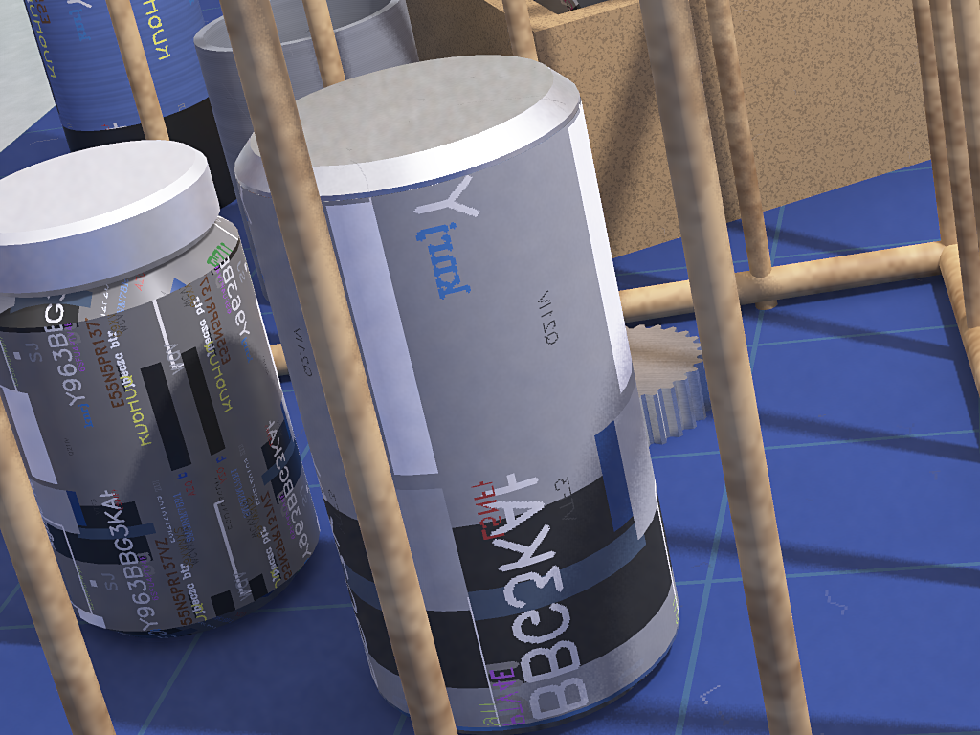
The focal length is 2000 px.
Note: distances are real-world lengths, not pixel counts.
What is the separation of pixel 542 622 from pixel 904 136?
0.298m

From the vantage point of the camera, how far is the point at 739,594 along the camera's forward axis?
42.7cm

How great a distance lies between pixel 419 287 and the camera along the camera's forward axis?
0.353 meters

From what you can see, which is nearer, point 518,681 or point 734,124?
point 518,681

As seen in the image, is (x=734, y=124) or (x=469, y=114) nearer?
(x=469, y=114)

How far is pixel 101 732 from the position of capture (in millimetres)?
304

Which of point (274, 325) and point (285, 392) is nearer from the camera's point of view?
point (285, 392)

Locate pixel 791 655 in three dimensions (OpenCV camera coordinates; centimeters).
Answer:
(4.3, 4.1, 28.8)

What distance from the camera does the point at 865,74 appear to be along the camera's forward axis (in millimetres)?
615

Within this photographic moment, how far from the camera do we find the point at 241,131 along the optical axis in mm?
605

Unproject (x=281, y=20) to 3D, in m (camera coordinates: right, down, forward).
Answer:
(-0.067, -0.112, 0.644)

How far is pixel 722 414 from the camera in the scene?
0.271 metres

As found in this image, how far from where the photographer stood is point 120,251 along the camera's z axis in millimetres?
418

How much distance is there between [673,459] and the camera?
0.487 meters

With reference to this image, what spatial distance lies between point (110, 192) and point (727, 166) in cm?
24.1

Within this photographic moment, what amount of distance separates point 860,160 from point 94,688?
38.5 cm

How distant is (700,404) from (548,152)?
0.159 m
